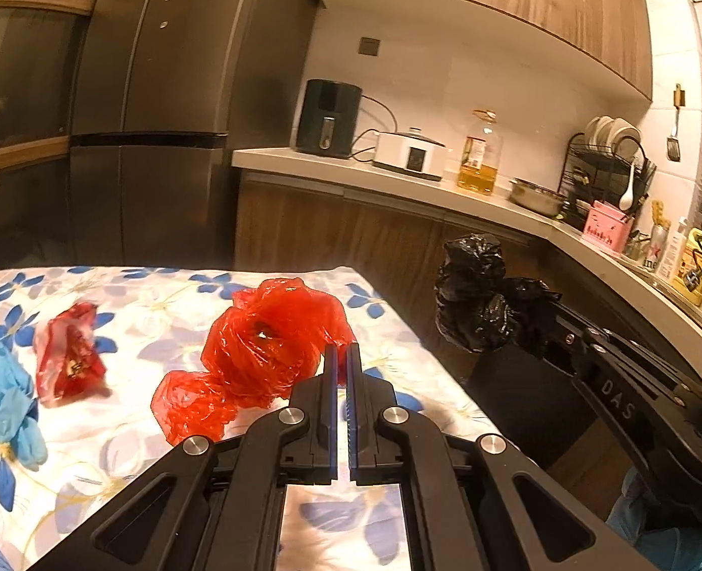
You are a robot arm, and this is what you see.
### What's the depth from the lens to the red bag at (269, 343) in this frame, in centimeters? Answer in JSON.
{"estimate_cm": 14.7}

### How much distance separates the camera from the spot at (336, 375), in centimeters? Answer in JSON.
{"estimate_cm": 11.0}

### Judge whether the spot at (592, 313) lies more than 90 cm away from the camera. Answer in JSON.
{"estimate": false}

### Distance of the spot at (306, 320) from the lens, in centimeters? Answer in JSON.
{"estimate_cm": 15.1}

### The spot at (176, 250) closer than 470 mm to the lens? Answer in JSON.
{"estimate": false}

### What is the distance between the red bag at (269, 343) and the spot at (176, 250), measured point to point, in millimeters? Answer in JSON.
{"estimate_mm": 849}

